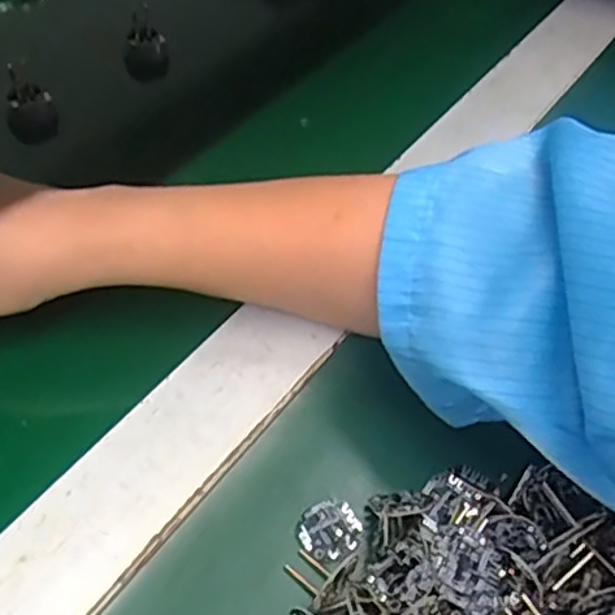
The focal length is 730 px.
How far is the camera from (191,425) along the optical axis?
0.309 metres

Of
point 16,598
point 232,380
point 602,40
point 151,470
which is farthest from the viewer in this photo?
point 602,40

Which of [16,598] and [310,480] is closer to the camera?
[16,598]

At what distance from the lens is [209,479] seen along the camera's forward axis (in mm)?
295

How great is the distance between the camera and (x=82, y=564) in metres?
0.267

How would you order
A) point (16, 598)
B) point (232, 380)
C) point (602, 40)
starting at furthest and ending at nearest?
1. point (602, 40)
2. point (232, 380)
3. point (16, 598)

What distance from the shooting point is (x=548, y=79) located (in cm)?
53.1

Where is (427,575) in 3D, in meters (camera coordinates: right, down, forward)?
(0.040, 0.091, 0.248)

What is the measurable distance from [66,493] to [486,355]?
0.556 ft

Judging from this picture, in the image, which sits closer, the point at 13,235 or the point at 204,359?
the point at 13,235

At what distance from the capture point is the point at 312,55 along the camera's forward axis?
1850mm

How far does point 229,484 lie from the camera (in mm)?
293

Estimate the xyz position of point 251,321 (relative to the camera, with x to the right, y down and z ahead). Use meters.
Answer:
(-0.026, 0.007, 0.344)

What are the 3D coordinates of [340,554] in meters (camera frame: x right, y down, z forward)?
(0.012, 0.094, 0.277)

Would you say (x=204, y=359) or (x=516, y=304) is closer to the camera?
(x=516, y=304)

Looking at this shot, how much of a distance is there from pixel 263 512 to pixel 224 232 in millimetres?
114

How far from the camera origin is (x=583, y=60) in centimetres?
55.6

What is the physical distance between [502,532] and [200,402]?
0.437ft

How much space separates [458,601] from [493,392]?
7.2cm

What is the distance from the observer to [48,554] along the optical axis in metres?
0.269

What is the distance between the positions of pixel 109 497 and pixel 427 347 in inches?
5.36

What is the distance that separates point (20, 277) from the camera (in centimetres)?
30.4

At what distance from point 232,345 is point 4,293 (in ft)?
0.327
